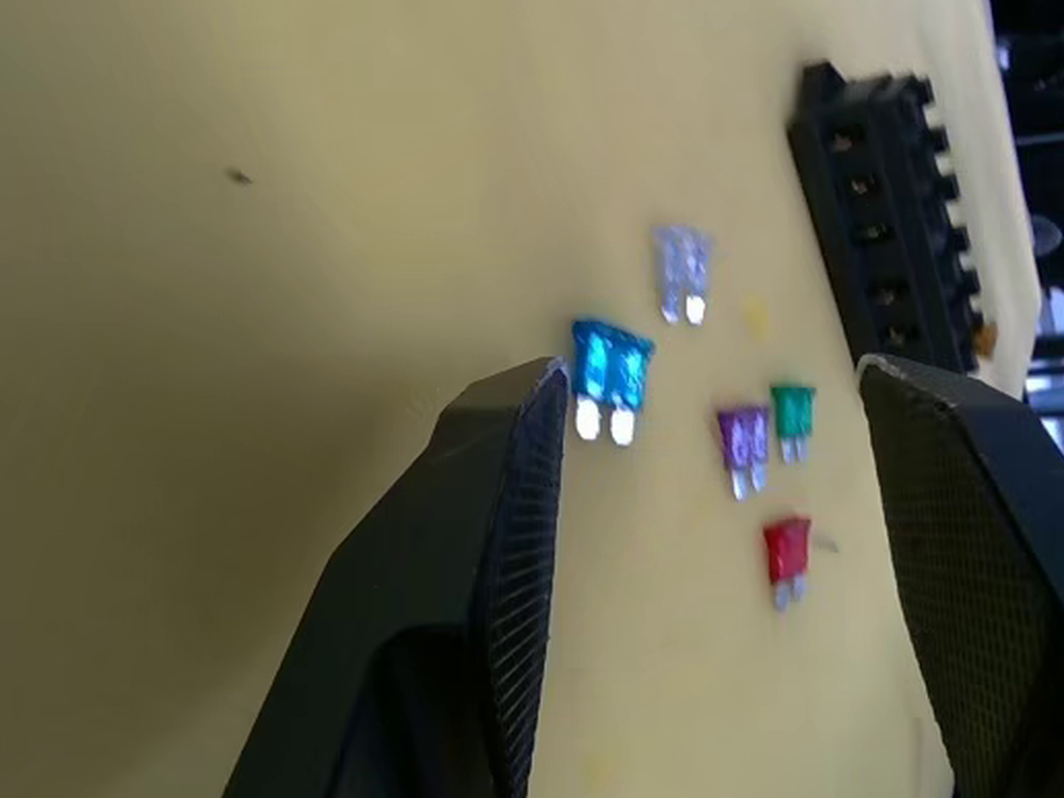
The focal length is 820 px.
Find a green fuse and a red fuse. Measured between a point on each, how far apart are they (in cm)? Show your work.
Green fuse: at (794, 399), depth ≈ 20.0 cm
Red fuse: at (786, 537), depth ≈ 18.2 cm
Gap in the image plane ≈ 3.0 cm
Depth gap = 20.0 − 18.2 = 1.8 cm
Distance = √(gap in the image plane² + depth gap²) = √(3.0² + 1.8²) = 3.5 cm
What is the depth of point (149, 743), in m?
0.07
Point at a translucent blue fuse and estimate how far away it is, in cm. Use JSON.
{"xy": [611, 353], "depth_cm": 13.4}
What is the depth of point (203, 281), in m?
0.08
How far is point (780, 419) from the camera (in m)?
0.19
